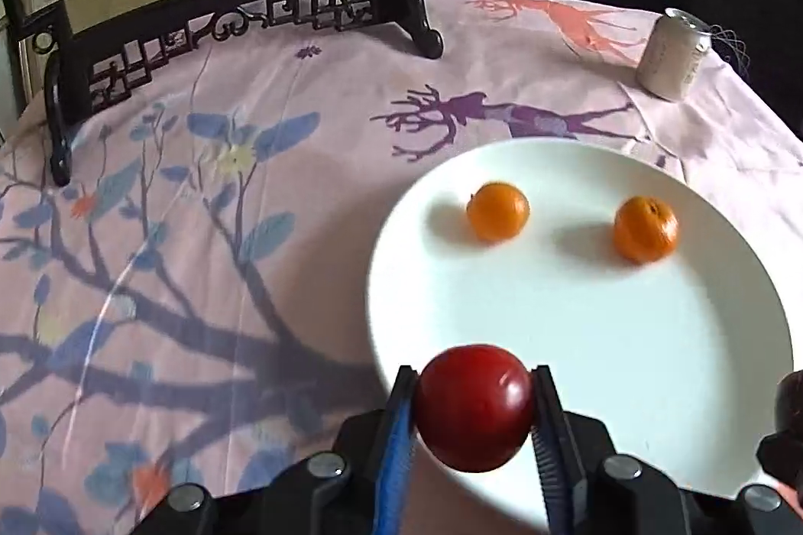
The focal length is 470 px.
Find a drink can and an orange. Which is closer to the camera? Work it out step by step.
Drink can: at (677, 47), depth ≈ 40.7 cm
Orange: at (647, 230), depth ≈ 27.4 cm
Depths: 27.4 < 40.7
Closer to the camera: orange
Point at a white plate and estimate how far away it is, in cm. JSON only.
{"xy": [672, 351], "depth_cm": 25.7}
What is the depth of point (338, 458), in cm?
8.1
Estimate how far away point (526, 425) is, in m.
0.11
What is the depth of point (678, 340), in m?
0.26
